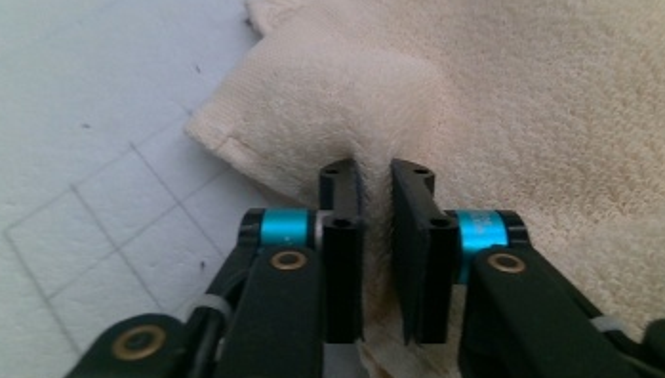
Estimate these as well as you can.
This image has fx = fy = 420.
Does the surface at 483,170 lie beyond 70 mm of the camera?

yes

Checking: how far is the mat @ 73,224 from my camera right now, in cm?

About 11.4 cm.

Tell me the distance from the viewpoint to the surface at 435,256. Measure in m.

0.075 m from the camera.

